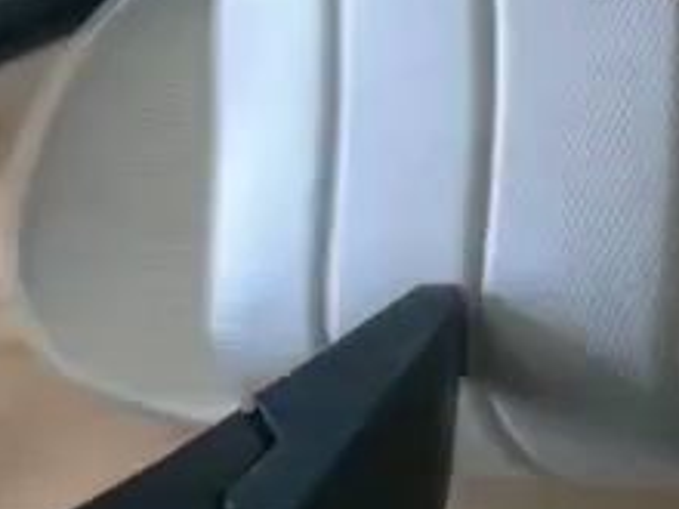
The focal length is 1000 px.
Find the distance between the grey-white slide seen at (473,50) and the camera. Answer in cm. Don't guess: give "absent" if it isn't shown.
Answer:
11.6 cm
